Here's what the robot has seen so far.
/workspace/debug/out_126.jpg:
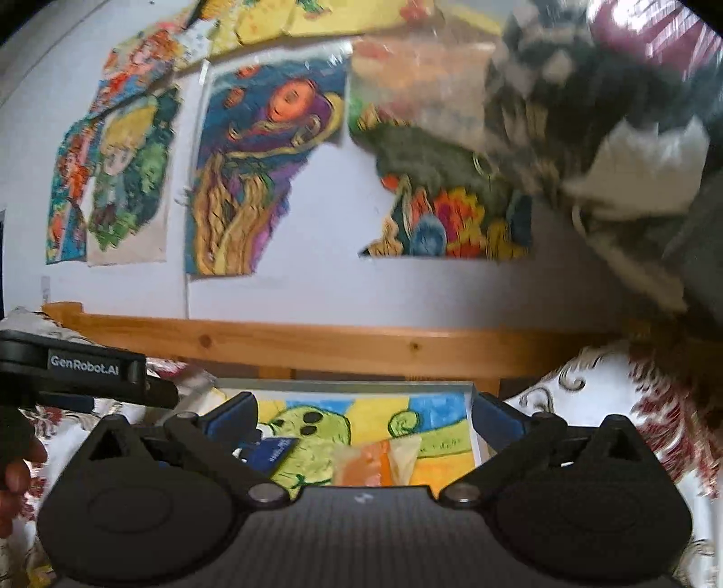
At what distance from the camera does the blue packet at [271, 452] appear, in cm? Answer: I'd estimate 31.0 cm.
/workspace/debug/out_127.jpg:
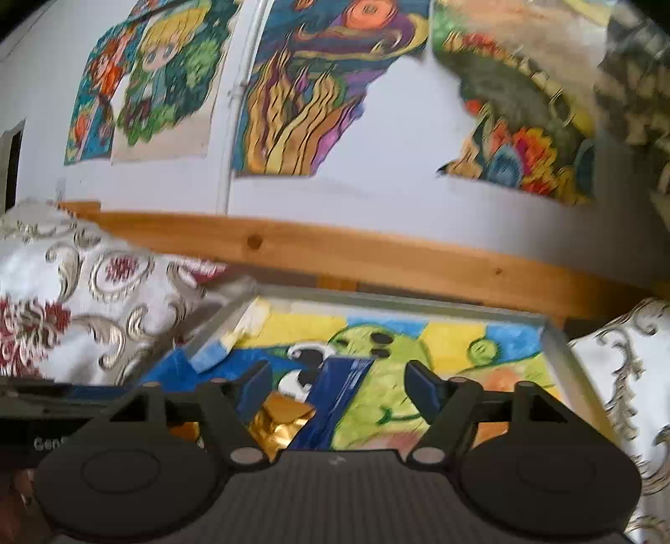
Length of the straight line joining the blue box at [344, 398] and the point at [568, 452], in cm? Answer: It's about 19.2 cm.
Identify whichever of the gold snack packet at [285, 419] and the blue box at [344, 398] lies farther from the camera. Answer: It's the blue box.
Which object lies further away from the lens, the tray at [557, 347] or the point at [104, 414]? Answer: The tray at [557, 347], I'd say.
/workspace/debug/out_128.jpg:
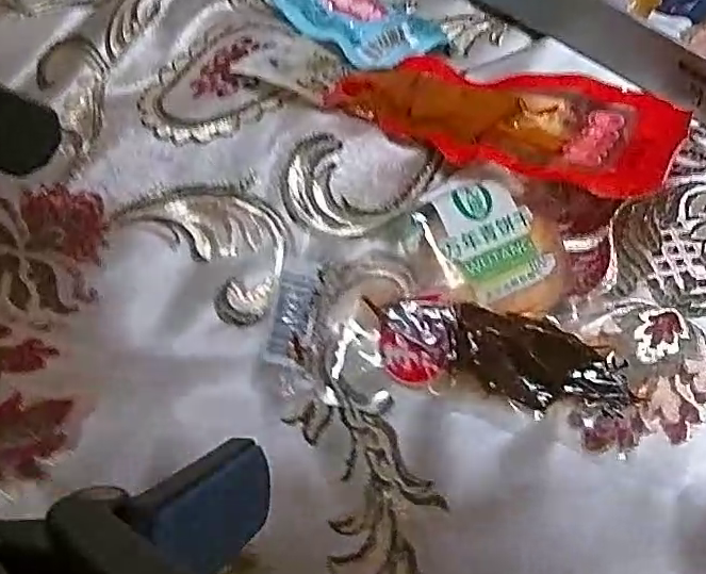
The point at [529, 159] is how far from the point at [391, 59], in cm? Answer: I'd say 9.1 cm.
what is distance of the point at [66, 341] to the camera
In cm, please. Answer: Looks like 23.0 cm.
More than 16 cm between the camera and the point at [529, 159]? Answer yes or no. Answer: Yes
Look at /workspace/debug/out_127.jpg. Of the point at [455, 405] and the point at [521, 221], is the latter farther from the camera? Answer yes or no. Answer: Yes
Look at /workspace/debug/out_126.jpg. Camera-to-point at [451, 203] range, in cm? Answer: About 42.6 cm from the camera.
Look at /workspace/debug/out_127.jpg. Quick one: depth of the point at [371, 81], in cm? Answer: About 34.8 cm.
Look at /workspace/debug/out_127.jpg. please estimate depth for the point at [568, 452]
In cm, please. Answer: The point at [568, 452] sits about 4.6 cm away.
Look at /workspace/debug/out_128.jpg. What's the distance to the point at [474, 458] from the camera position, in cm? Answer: I'd say 23.7 cm.
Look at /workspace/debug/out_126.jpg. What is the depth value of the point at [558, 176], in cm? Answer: Its depth is about 20.8 cm.
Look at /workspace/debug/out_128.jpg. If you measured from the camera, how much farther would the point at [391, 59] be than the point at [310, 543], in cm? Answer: 10.0 cm, approximately.
